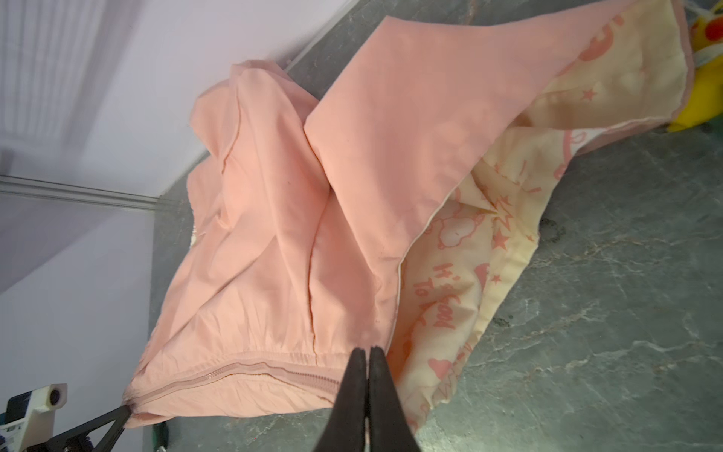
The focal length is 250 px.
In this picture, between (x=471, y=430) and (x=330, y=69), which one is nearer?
(x=471, y=430)

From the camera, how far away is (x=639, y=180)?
14.8cm

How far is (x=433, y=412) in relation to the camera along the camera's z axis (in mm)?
205

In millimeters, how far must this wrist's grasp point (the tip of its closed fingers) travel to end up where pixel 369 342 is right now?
28

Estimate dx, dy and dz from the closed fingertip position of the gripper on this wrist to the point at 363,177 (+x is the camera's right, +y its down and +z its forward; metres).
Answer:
(0.000, -0.072, 0.047)

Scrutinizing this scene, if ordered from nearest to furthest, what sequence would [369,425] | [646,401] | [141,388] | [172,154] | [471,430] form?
[369,425] < [646,401] < [471,430] < [141,388] < [172,154]

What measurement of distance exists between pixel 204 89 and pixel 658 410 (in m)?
0.616

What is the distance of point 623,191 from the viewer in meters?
0.152

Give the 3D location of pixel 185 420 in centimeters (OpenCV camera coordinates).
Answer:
(-34.2, 36.0, 48.0)

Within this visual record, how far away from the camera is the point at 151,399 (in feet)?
1.162

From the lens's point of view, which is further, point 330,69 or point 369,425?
point 330,69

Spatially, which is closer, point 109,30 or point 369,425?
point 369,425

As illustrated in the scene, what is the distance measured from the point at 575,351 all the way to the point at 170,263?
774 millimetres

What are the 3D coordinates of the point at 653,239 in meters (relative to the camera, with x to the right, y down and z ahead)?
(0.162, 0.011, 0.143)

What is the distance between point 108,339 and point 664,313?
38.45 inches

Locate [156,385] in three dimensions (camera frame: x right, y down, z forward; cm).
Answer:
(-28.3, 21.2, 34.3)

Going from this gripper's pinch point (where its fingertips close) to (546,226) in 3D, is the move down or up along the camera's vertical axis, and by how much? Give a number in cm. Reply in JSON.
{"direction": "up", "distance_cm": 4.5}

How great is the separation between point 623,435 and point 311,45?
46.0 centimetres

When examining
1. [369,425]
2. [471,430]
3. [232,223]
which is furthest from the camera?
[232,223]

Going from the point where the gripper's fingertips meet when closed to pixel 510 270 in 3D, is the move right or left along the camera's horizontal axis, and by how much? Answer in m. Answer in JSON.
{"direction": "right", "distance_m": 0.099}

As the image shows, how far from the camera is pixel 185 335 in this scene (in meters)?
0.284

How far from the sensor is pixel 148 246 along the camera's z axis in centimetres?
75.3

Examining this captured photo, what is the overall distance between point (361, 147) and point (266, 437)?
37.5 centimetres

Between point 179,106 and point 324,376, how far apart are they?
0.532m

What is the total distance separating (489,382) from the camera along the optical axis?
184 mm

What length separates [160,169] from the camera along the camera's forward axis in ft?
2.102

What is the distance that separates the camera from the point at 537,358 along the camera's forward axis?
0.553 ft
